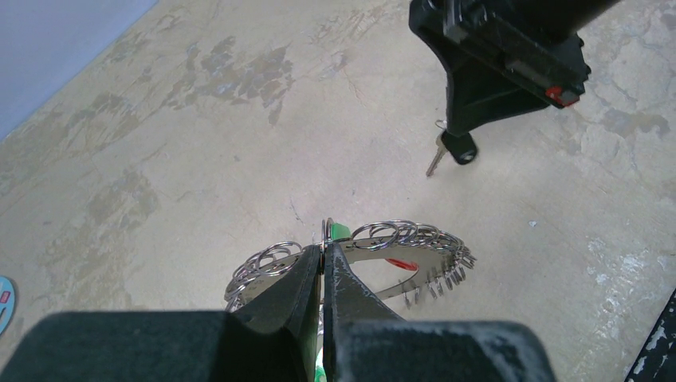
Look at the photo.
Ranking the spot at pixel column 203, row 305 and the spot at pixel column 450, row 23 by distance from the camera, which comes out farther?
The spot at pixel column 203, row 305

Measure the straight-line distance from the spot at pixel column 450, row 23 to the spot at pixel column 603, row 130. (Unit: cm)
About 23 centimetres

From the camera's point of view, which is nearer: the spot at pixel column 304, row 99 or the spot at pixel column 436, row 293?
The spot at pixel column 436, row 293

